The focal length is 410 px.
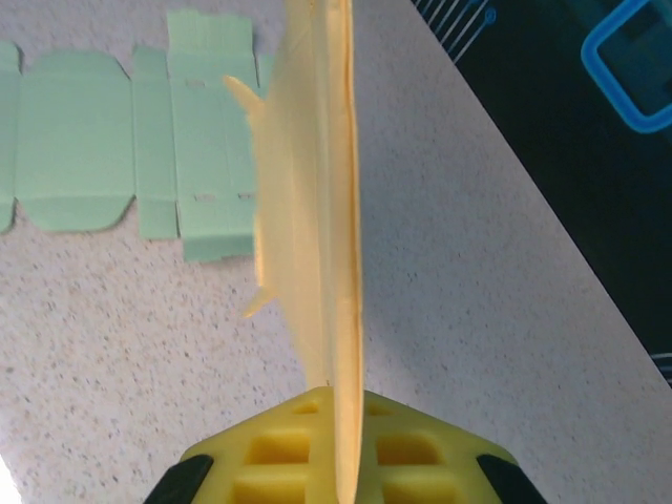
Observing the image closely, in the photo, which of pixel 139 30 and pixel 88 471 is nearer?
pixel 88 471

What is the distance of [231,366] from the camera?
0.389m

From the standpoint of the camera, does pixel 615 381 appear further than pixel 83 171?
Yes

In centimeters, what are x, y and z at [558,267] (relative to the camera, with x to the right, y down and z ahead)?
(29.8, 1.5, 55.3)

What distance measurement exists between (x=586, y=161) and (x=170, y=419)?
55.6 centimetres

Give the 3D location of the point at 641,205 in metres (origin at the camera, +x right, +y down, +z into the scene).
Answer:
(0.363, -0.061, 0.486)

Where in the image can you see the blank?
(315,189)

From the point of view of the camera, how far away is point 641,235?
0.500 m

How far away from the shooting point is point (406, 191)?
51.5 cm

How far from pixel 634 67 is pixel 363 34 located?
1.099ft

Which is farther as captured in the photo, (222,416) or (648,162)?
(648,162)

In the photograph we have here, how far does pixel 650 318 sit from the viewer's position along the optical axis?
1.747 feet

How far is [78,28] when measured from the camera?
449 mm

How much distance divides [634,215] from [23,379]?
0.661m

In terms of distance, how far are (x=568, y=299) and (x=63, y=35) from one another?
26.77 inches

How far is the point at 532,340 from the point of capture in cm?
50.3

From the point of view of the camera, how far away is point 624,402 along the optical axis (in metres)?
0.516

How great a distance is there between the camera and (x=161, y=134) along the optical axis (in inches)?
17.32
